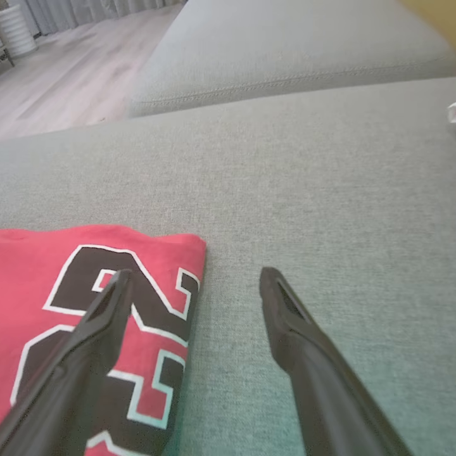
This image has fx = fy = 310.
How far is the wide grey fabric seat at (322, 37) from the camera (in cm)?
53.8
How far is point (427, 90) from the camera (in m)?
0.30
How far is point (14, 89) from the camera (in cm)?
205.7
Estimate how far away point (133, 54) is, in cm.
198.1
